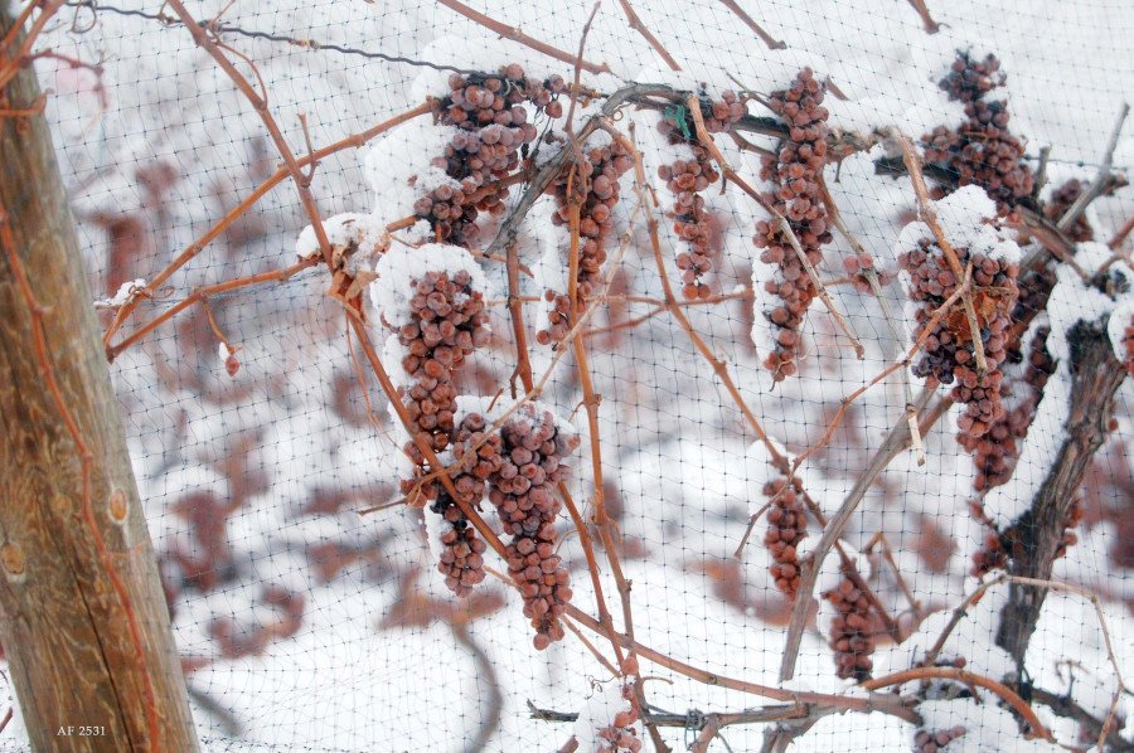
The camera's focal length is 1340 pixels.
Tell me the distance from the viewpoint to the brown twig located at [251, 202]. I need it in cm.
75.8 cm.
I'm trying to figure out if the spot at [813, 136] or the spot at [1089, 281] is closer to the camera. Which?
The spot at [813, 136].
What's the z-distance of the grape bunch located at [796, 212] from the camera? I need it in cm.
81.9 cm.
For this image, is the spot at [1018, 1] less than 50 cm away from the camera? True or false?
False.
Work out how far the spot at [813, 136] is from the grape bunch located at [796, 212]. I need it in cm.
4.9 cm.
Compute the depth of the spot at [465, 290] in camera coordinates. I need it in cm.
74.2 cm.
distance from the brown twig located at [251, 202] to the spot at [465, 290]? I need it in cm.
13.3 cm.
